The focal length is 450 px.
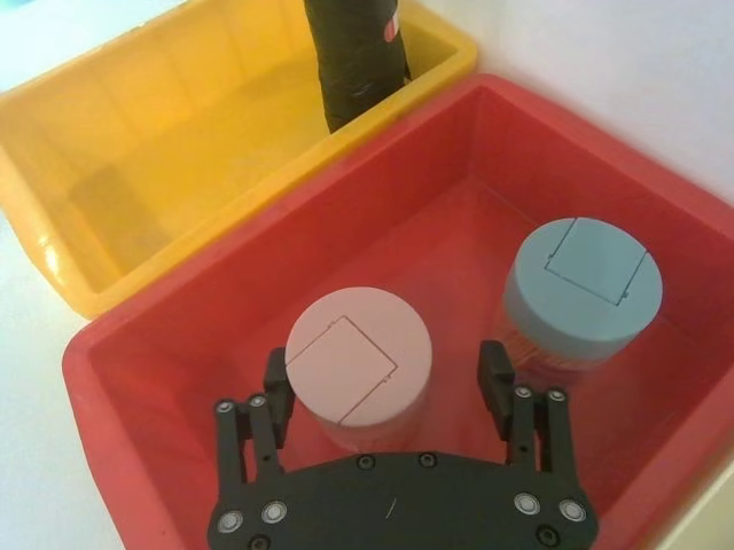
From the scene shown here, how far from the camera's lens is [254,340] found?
239 millimetres

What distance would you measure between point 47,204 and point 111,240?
0.192 feet

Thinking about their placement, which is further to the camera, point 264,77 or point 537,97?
point 264,77

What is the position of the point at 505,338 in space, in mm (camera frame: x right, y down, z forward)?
(56, 26, 185)

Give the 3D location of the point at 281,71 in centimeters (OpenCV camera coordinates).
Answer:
(-6.8, -15.8, 34.7)

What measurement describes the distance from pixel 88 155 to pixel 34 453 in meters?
0.19

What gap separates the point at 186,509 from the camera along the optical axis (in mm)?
153

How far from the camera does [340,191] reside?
21.3 centimetres

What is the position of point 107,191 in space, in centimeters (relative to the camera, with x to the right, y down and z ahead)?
(-17.8, -5.7, 30.4)

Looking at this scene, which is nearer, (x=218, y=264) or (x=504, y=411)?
(x=504, y=411)

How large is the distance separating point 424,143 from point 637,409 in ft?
0.53

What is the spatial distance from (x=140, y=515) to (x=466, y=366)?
150mm

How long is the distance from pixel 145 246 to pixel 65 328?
6.4 cm

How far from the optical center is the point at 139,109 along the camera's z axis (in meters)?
0.30

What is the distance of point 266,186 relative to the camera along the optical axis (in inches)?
8.11

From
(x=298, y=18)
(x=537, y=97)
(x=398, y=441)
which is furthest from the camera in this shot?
(x=298, y=18)

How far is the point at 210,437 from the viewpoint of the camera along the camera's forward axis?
0.719ft

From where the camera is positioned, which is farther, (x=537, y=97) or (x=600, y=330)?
(x=537, y=97)

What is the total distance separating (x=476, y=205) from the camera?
268 mm

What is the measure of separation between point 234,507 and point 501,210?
214 mm

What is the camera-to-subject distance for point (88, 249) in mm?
242

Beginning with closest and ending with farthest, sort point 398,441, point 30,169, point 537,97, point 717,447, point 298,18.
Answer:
point 717,447, point 398,441, point 537,97, point 30,169, point 298,18

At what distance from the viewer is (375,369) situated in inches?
5.75
